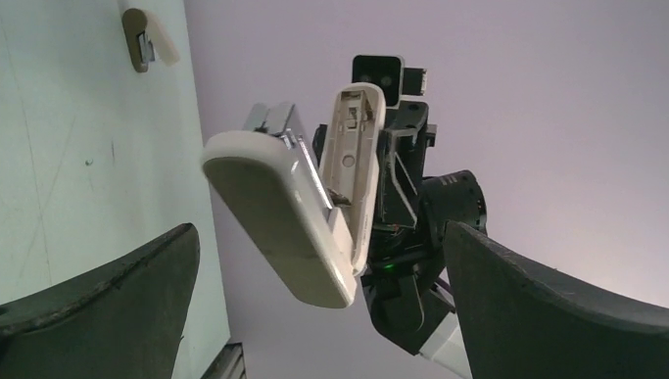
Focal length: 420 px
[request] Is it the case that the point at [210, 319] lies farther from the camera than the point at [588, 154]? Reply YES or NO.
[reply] NO.
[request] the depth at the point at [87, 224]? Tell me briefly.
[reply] Its depth is about 32.0 centimetres.
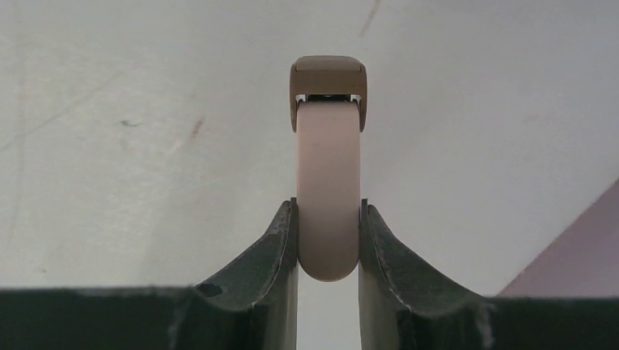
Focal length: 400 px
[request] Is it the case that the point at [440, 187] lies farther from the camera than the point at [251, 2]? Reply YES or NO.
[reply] YES.
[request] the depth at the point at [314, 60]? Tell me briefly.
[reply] Its depth is about 14.3 centimetres.
